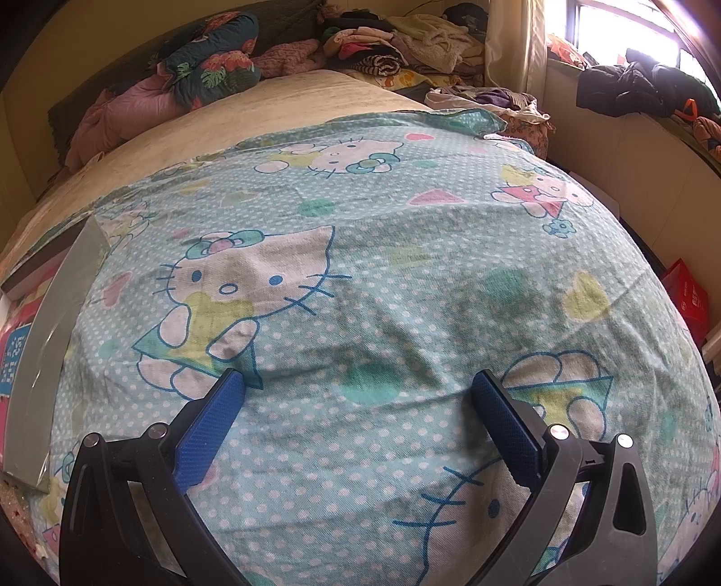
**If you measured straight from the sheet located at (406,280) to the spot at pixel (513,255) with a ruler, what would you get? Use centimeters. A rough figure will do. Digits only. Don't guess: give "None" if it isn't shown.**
6

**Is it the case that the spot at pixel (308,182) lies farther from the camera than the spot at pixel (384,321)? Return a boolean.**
True

